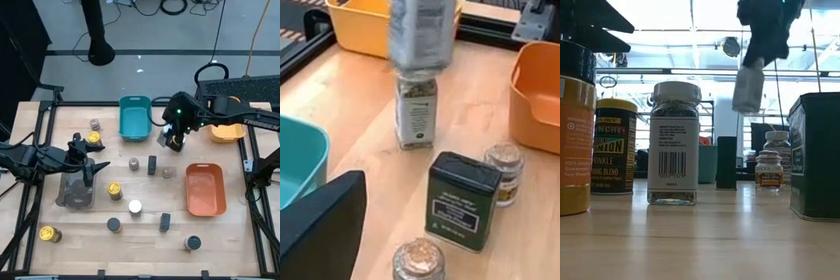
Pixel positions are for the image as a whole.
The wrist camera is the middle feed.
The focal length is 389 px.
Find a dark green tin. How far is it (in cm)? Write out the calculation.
Position in the image: (462, 202)
Edges: (428, 193), (493, 208)
Span in the image = √((493 - 428)² + (208 - 193)²) = 67 px
Actual span ≈ 5.7 cm
Distance from the camera = focal length × actual span / span in the image = 389 × 5.7 / 67 = 33.1 cm
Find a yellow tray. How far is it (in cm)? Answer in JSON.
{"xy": [359, 15], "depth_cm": 58.0}
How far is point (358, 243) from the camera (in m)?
0.098
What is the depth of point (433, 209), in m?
0.346
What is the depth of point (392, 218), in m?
0.381
